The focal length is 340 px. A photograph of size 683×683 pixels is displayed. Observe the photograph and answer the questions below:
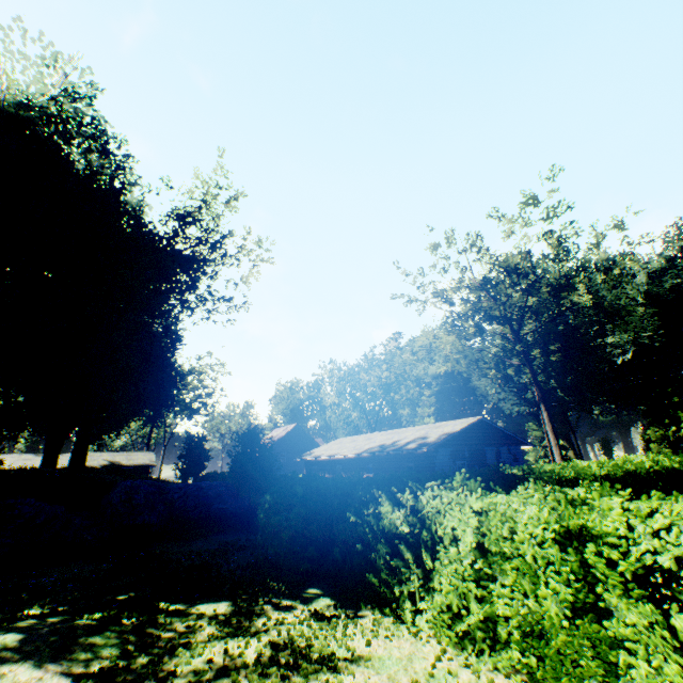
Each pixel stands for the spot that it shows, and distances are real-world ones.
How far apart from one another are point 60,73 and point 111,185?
7558mm

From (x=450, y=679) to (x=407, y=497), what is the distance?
274cm

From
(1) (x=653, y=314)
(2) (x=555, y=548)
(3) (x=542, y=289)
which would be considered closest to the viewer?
(2) (x=555, y=548)

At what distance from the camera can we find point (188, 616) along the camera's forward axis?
266 inches

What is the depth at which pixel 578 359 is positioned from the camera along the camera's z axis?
58219 millimetres

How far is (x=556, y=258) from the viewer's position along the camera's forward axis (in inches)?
1110

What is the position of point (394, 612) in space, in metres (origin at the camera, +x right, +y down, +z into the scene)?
(1.07, 5.47, 6.90)

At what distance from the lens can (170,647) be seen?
568 centimetres

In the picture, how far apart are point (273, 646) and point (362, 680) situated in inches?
67.2

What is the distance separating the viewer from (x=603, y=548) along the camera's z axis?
4070mm

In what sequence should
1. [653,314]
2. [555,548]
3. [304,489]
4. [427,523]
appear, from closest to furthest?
1. [555,548]
2. [427,523]
3. [304,489]
4. [653,314]

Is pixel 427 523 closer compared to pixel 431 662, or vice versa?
pixel 431 662

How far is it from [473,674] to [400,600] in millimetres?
2194

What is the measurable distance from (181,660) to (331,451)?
29694 millimetres

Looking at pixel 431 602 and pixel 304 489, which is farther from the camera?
pixel 304 489

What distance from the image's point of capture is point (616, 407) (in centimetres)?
6231

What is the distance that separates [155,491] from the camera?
17750mm

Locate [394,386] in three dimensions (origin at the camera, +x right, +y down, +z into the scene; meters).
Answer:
(9.17, 7.87, 59.28)

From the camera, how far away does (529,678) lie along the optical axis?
4.56 metres

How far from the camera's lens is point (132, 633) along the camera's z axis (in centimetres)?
605

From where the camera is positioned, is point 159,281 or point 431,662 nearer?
point 431,662

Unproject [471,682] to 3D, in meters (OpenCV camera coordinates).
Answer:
(1.78, 4.67, 4.68)

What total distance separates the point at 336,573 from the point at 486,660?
4.77m
